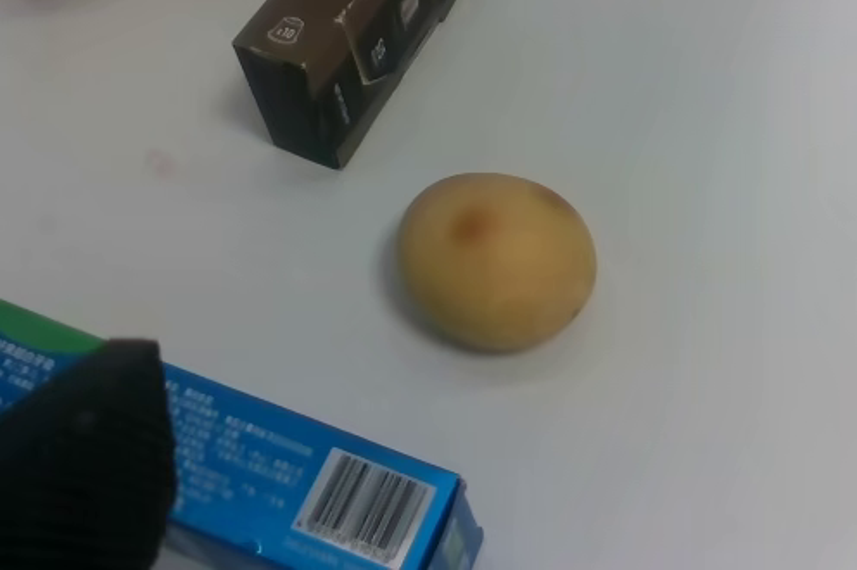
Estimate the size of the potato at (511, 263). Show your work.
Real span: about 7.2 cm
Endpoints: (399, 263), (595, 263)
Span in the image = 595 - 399 = 196 px
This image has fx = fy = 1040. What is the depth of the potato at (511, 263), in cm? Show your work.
Depth = focal length * real span / span in the image = 1040 * 7.2 / 196 = 38.2 cm
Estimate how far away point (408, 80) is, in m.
0.476
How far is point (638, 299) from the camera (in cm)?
40.9
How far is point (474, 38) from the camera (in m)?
0.490
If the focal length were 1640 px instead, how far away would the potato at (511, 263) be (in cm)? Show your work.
Depth = focal length * real span / span in the image = 1640 * 7.2 / 196 = 60.2 cm
